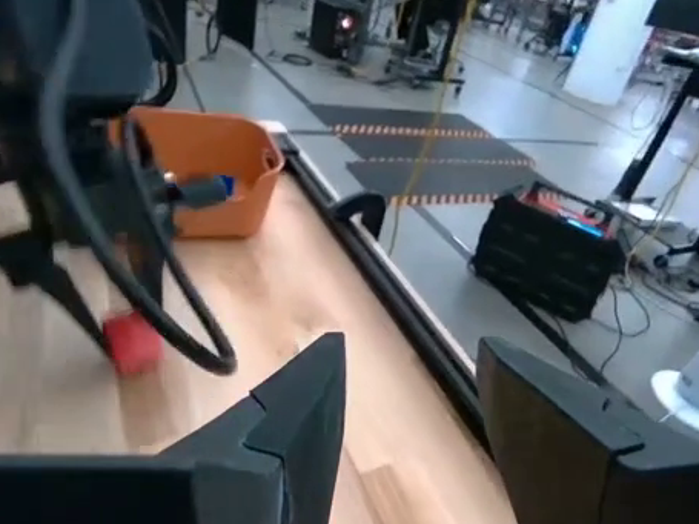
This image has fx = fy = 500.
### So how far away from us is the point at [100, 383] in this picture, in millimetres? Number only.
333

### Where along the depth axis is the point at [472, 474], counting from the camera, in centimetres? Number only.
32.9

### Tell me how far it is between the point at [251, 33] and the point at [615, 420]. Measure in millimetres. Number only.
4835

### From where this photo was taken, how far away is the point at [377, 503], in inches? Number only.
11.8

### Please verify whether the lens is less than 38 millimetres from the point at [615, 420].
Nope.

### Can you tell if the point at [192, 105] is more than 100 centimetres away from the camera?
Yep.

